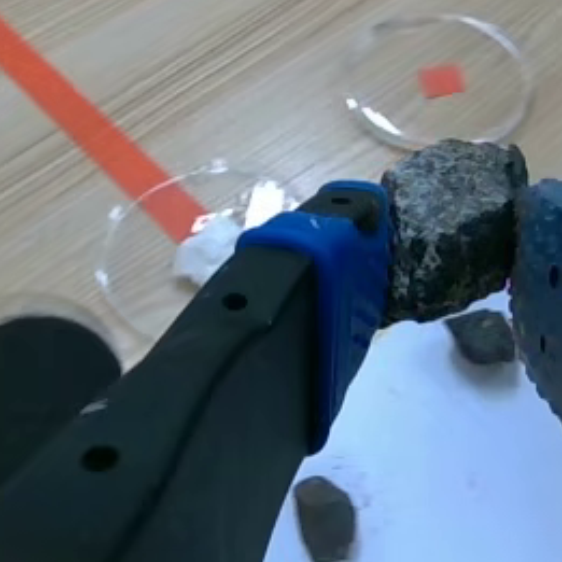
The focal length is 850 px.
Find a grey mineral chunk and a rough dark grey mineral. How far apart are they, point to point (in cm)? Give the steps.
Grey mineral chunk: at (485, 341), depth ≈ 31.4 cm
Rough dark grey mineral: at (451, 190), depth ≈ 14.6 cm
Offset in the image plane ≈ 6.0 cm
Depth offset = 31.4 − 14.6 = 16.8 cm
Distance = √(offset in the image plane² + depth offset²) = √(6.0² + 16.8²) = 17.8 cm
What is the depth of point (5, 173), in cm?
38.6
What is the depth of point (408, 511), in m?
0.292
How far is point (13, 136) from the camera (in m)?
0.400
